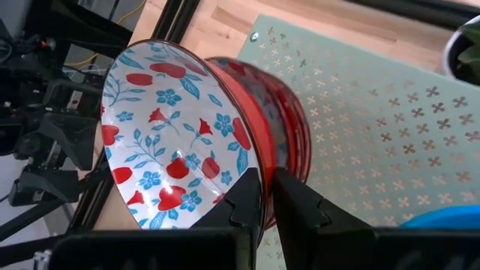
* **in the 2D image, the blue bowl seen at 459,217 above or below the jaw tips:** below
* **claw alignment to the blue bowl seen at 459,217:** 0.090 metres right, then 0.020 metres down
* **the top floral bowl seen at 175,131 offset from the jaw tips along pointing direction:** 0.056 metres
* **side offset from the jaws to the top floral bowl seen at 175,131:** 0.057 metres left
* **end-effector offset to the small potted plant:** 0.170 metres right, then 0.044 metres up, then 0.116 metres forward
